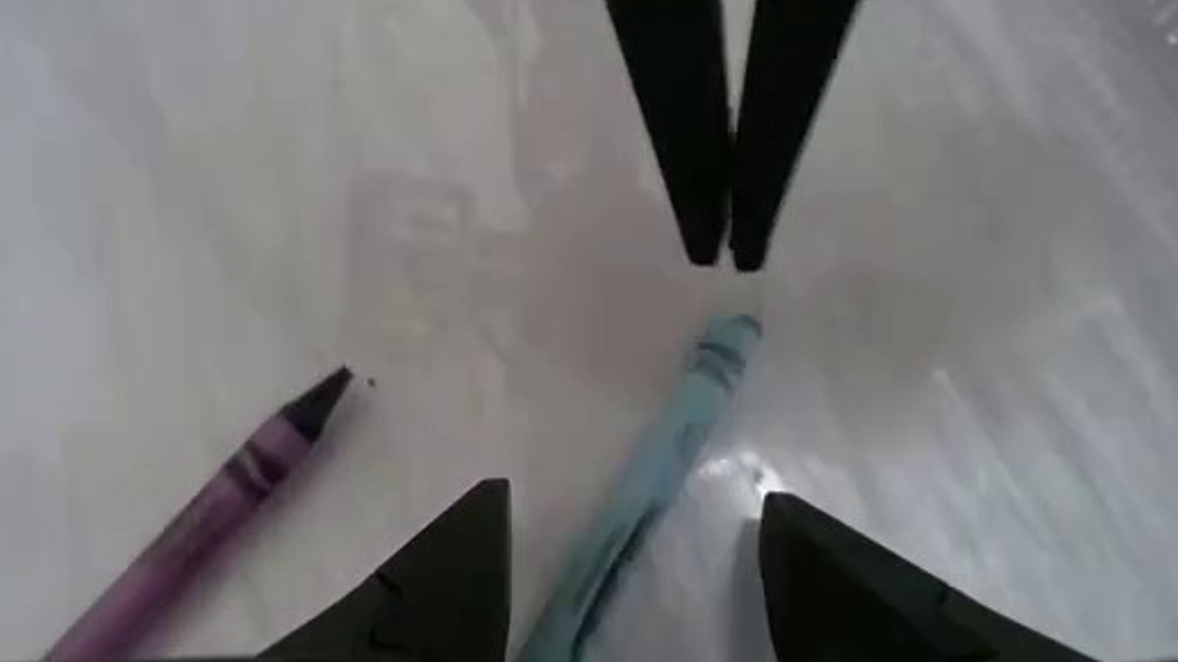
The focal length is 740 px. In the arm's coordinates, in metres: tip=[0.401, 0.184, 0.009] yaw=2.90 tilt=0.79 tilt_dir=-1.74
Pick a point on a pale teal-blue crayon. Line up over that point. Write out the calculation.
Pale teal-blue crayon: at (667, 449)
Where the gripper would land: (637, 540)
Offset right in the picture: about 0.005 m
Offset up in the picture: about 0.016 m
Picture right, in the arm's axes = (cos(yaw), sin(yaw)) = (cos(2.90), sin(2.90)) = (-0.971, 0.239)
Picture up, in the arm's axes = (-sin(yaw), cos(yaw)) = (-0.239, -0.971)
Move = offset right * picture right + offset up * picture up = 0.005 * (-0.971, 0.239) + 0.016 * (-0.239, -0.971) = (-0.009, -0.014) m
New position = tip + move = (0.401, 0.184) + (-0.009, -0.014) = (0.392, 0.170) m
Distance to move = sqrt((-0.009)^2 + (-0.014)^2) = 0.017 m
Lined up before the move (within 0.02 m)? 0.017 < 0.02, so yes
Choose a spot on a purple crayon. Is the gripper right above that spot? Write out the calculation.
Purple crayon: at (121, 619)
Where the gripper would land: (637, 540)
Offset right in the picture: about -0.078 m
Offset up in the picture: about -0.012 m
Picture right, in the arm's axes = (cos(yaw), sin(yaw)) = (cos(2.90), sin(2.90)) = (-0.971, 0.239)
Picture up, in the arm's axes = (-sin(yaw), cos(yaw)) = (-0.239, -0.971)
Move = offset right * picture right + offset up * picture up = -0.078 * (-0.971, 0.239) + (-0.012) * (-0.239, -0.971) = (0.079, -0.007) m
New position = tip + move = (0.401, 0.184) + (0.079, -0.007) = (0.480, 0.177) m
Distance to move = sqrt(0.079^2 + (-0.007)^2) = 0.079 m
Lined up (within 0.02 m)? 0.079 >= 0.02, so no
